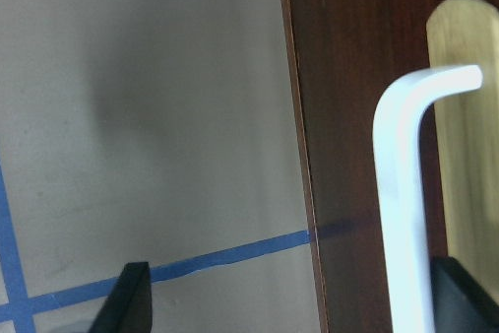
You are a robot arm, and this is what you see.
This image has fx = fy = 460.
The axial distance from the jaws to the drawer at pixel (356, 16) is 0.06 m.
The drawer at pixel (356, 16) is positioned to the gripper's right.
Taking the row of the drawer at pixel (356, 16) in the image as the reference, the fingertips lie below it.
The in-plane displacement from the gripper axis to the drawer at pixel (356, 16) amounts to 0.03 m to the right and 0.09 m up.
